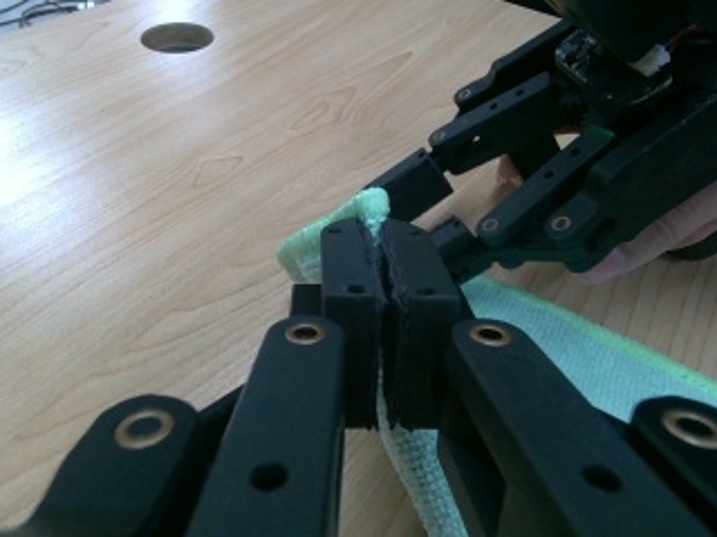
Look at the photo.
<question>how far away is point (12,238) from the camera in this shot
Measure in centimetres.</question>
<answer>19.7 centimetres.</answer>
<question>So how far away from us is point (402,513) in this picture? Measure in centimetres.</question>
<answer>14.0 centimetres.</answer>
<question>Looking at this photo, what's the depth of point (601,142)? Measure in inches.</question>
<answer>5.8 inches.</answer>
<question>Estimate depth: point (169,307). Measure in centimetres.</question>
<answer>18.1 centimetres.</answer>
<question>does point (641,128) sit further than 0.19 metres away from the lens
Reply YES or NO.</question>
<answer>NO.</answer>
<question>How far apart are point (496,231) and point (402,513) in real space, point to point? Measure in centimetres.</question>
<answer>8.7 centimetres.</answer>
